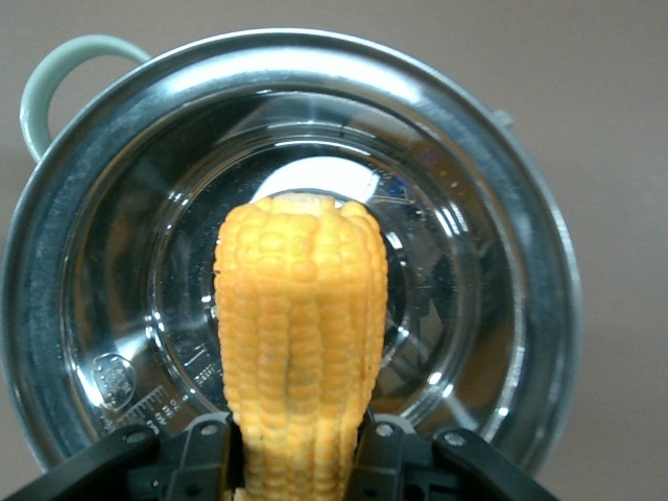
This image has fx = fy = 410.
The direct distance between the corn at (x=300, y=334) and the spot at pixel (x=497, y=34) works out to 11.0 inches.
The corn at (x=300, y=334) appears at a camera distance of 3.9 inches.
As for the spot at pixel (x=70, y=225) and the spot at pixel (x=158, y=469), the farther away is the spot at pixel (x=70, y=225).
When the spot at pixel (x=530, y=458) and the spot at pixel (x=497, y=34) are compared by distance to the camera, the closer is the spot at pixel (x=530, y=458).
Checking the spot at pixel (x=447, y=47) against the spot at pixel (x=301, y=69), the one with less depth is the spot at pixel (x=301, y=69).
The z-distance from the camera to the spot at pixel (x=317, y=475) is 4.4 inches.
